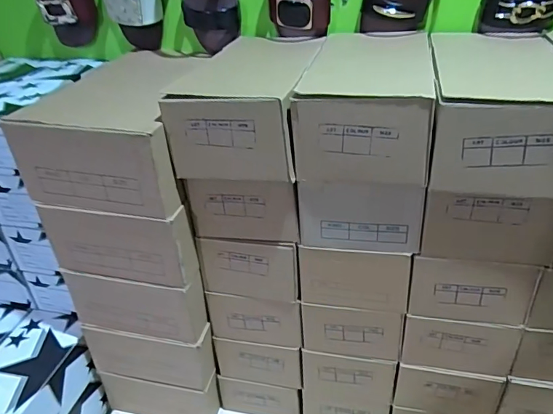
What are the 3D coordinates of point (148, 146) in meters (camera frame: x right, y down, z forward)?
(-0.136, -0.065, 0.465)

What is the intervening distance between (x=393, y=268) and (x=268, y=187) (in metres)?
0.186

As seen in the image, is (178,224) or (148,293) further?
(148,293)

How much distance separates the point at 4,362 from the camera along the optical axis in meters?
0.679

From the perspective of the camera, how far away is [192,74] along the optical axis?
527 millimetres

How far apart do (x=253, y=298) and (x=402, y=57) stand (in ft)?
1.221

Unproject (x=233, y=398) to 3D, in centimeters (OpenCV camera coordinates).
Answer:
(-7.5, 33.3, 75.7)

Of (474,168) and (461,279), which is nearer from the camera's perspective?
(474,168)

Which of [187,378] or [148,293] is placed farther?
[187,378]

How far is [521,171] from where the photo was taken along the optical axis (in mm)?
428

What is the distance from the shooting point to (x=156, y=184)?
490 mm

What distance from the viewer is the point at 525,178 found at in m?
0.431

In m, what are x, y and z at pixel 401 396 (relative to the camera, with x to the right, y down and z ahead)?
(0.191, 0.290, 0.669)

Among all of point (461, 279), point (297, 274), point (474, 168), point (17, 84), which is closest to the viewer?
point (474, 168)

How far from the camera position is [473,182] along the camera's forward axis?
1.468ft

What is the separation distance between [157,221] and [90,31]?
1.375ft

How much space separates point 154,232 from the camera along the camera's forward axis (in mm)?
540

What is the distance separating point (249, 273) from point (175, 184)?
0.527ft

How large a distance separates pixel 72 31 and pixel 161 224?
0.442 m

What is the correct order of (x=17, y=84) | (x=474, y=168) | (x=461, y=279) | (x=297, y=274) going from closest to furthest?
(x=474, y=168)
(x=461, y=279)
(x=297, y=274)
(x=17, y=84)

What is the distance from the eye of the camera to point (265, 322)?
2.110 feet

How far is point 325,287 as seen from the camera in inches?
23.07

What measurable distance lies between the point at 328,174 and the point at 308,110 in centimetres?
7.9
